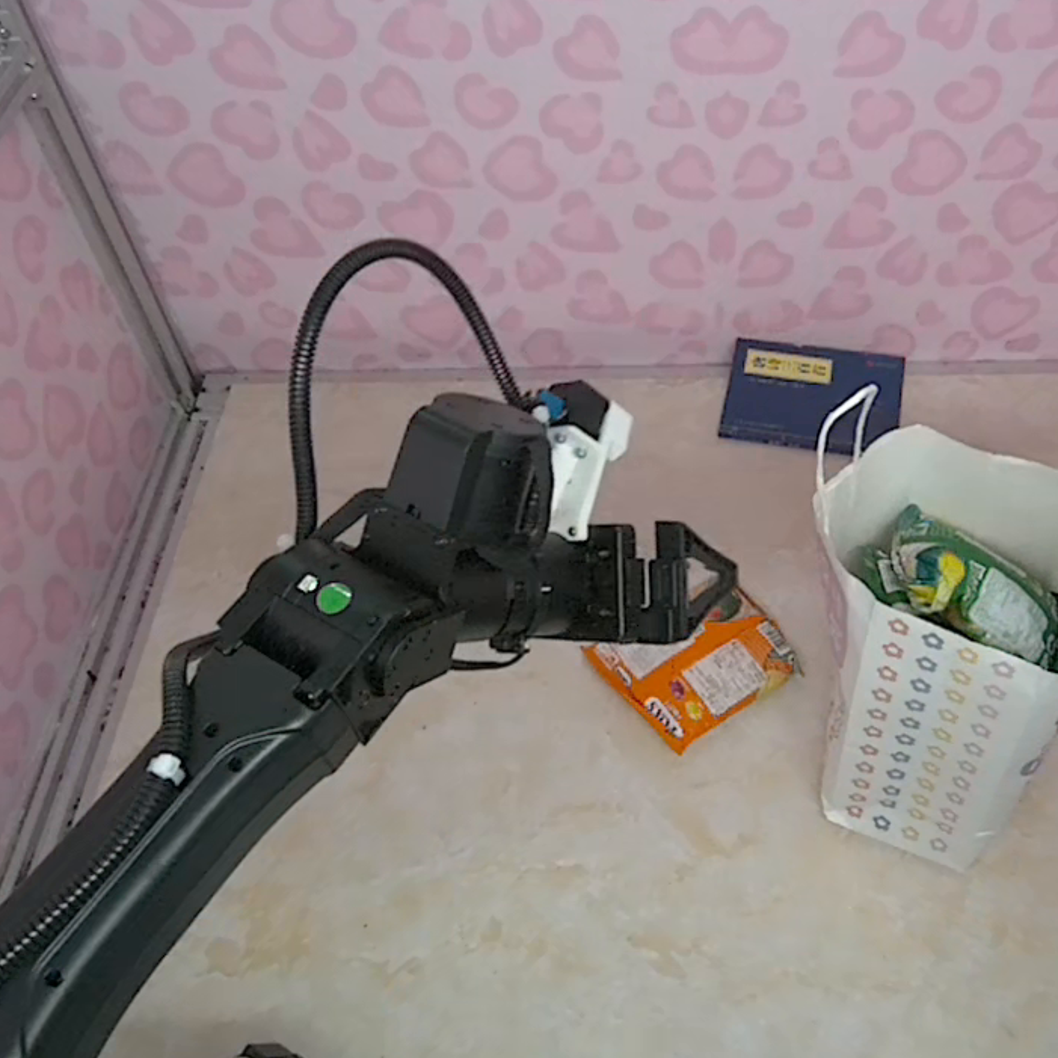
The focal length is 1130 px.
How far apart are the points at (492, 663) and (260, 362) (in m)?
0.762
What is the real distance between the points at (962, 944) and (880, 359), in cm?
60.3
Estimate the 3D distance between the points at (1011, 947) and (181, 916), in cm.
63.4
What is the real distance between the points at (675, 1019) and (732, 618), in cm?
33.0
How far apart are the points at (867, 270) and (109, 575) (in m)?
0.823
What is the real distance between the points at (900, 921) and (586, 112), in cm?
73.6
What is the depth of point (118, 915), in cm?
41.9
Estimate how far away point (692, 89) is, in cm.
101.7
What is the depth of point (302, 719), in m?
0.462
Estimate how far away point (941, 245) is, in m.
1.148
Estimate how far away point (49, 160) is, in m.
1.009
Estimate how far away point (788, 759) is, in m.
0.951
